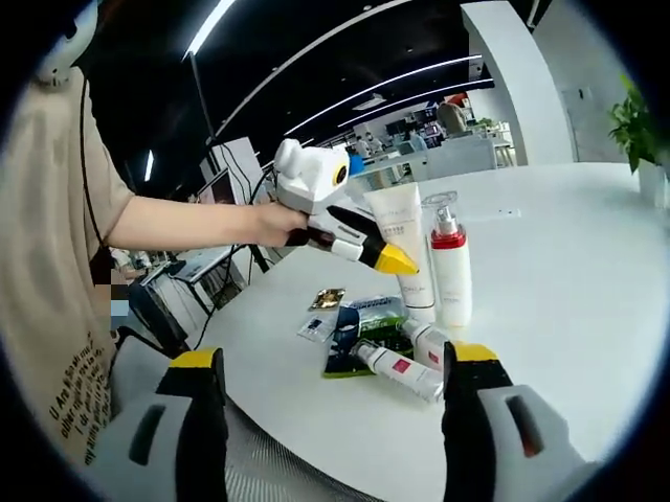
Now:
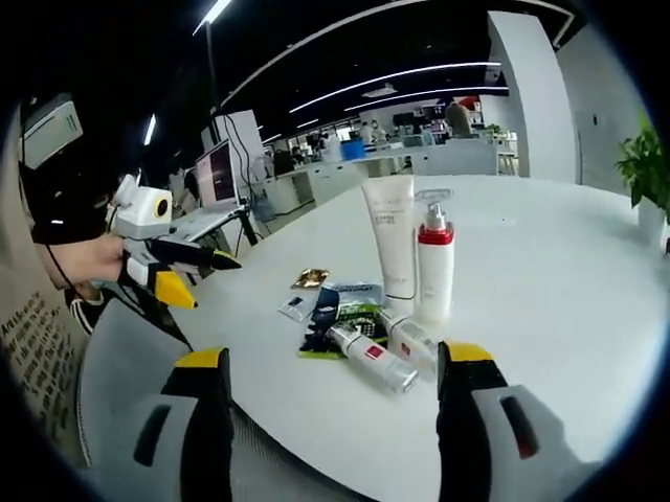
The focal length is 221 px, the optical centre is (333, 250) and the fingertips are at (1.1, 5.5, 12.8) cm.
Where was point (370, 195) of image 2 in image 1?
[376, 208]
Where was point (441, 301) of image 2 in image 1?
[462, 305]
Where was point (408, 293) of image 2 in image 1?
[428, 301]
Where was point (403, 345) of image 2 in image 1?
[430, 354]
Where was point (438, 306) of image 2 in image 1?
[459, 311]
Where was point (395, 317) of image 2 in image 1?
[418, 327]
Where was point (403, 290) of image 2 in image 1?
[422, 298]
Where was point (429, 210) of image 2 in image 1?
[438, 215]
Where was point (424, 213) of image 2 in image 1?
[434, 219]
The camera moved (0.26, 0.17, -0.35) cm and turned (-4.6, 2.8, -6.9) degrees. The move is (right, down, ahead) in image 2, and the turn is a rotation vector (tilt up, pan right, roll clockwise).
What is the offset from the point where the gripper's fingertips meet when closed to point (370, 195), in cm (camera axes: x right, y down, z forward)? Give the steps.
Same point in image 1: (376, 208)
Lens distortion: small
Corrected for the turn = (376, 208) rotated by (4.6, -2.8, 6.9) degrees = (371, 195)
Disparity in x = 371 − 370 = 1 px, too small to triangulate
Depth by eye ≈ 23.7 cm
Right of the camera ≈ 4.0 cm
Down from the camera ≈ -6.1 cm
From the fingertips = (right, down, depth) − fingertips = (4.0, -6.1, 23.7) − (1.1, 5.5, 12.8) = (2.9, -11.6, 10.9) cm
Would the fingertips close on that exact spot? no
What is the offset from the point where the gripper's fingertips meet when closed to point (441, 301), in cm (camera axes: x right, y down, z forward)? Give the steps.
Same point in image 1: (462, 305)
Lens distortion: too large to triangulate
Depth by eye ≈ 23.6 cm
Right of the camera ≈ 12.9 cm
Down from the camera ≈ 6.2 cm
From the fingertips = (right, down, depth) − fingertips = (12.9, 6.2, 23.6) − (1.1, 5.5, 12.8) = (11.8, 0.7, 10.8) cm
Would the fingertips close on that exact spot? no
